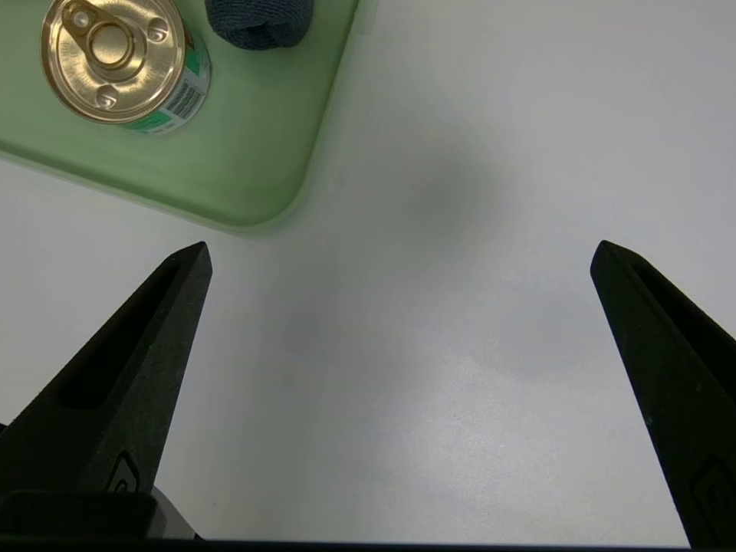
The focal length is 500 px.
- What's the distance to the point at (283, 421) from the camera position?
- Roughly 25.4cm from the viewpoint.
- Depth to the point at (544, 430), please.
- Around 24.5cm.
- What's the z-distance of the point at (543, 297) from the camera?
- 24.2cm from the camera.
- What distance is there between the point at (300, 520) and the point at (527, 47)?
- About 26.1cm, straight-line.
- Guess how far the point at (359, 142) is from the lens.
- 24.4cm.
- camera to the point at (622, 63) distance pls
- The depth is 23.4cm.
